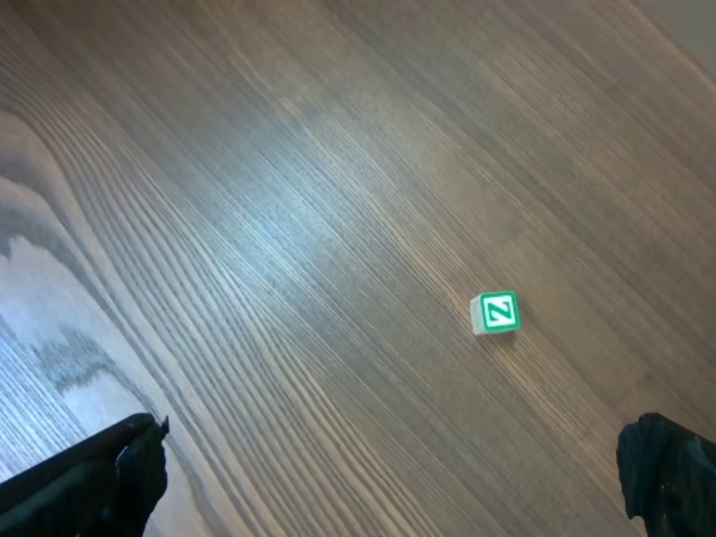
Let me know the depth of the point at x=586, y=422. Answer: ~15.1 inches
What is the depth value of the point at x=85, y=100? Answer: ~17.4 inches
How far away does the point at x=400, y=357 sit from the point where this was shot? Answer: ~15.5 inches
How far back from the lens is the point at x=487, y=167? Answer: ~17.3 inches
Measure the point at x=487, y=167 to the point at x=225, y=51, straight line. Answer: ~10.4 inches
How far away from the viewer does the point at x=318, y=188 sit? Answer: ~16.9 inches
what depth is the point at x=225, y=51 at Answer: ~18.1 inches
